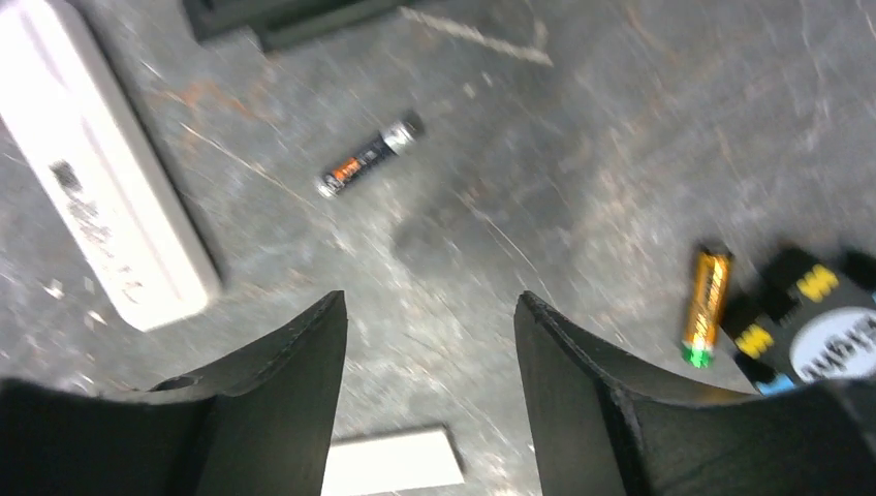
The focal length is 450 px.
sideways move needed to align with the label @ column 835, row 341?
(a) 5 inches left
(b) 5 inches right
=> b
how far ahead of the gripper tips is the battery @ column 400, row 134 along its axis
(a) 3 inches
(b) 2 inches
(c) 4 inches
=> b
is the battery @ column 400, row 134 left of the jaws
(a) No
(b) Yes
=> b
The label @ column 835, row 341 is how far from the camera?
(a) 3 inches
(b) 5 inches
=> b
